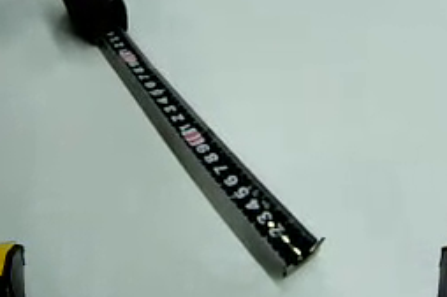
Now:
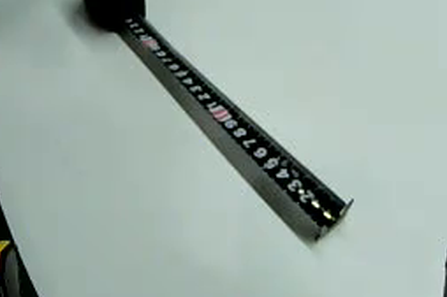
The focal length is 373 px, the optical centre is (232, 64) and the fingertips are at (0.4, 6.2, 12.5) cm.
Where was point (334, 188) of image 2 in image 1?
[305, 223]
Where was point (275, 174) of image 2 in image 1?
[244, 205]
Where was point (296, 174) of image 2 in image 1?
[267, 206]
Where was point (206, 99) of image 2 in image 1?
[180, 120]
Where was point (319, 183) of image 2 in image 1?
[290, 216]
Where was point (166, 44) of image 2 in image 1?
[144, 60]
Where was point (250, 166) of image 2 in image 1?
[220, 194]
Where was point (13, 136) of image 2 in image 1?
out of view
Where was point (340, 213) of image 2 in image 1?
[310, 250]
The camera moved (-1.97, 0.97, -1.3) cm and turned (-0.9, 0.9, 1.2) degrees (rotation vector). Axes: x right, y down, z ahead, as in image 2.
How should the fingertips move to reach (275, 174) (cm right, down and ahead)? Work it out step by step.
Match in image 1: (244, 205)
Lens distortion: small
With the camera's turn undone = (244, 205) rotated by (0.9, -0.9, -1.2) degrees = (241, 198)
Shift in x = 241 - 275 = -34 px
Pixels from centre = 241 - 232 = 9 px
Depth = (focal length * move right - pixels from centre * move ahead) / shift = (373 * (-1.97) - 9 * (-1.3)) / (-34) = (-734.81 - (-11.7)) / (-34) = -723.11 / (-34) = 21.3 cm
Right of the camera: about 2.6 cm
Down from the camera: about 6.6 cm
From the fingertips = (right, down, depth) - fingertips = (2.6, 6.6, 21.3) - (0.4, 6.2, 12.5) = (2.2, 0.4, 8.8) cm
Would closing now pinch that exact spot? no
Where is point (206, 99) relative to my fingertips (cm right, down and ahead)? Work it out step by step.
Match in image 1: (180, 120)
Lens distortion: small
With the camera's turn undone = (180, 120) rotated by (0.9, -0.9, -1.2) degrees = (175, 115)
Shift in x = 175 - 206 = -31 px
Pixels from centre = 175 - 232 = -57 px
Depth = (focal length * move right - pixels from centre * move ahead) / shift = (373 * (-1.97) - (-57) * (-1.3)) / (-31) = (-734.81 - 74.1) / (-31) = -808.91 / (-31) = 26.1 cm
Right of the camera = (x - centre x) * depth / focal length = (206 - 232) * 26.1 / 373 = -1.8 cm
Down from the camera = (y - centre y) * depth / focal length = (99 - 64) * 26.1 / 373 = 2.4 cm
From the fingertips = (right, down, depth) - fingertips = (-1.8, 2.4, 26.1) - (0.4, 6.2, 12.5) = (-2.2, -3.8, 13.6) cm
Would closing now pinch that exact spot? no
